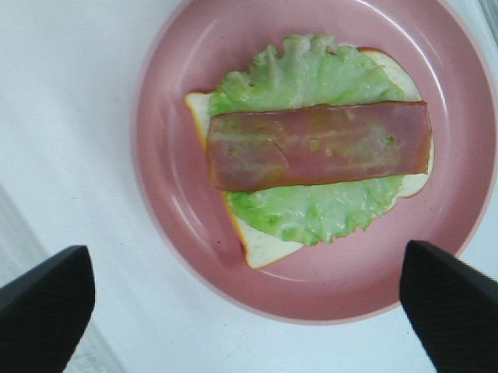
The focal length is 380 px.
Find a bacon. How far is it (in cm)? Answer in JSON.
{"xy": [319, 144], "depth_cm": 21.2}
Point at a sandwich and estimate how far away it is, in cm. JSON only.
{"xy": [317, 183], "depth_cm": 21.8}
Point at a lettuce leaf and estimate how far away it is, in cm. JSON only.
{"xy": [317, 71], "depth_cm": 21.5}
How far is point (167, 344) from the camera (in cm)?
25.6
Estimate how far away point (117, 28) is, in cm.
22.6
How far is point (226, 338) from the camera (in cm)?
25.8
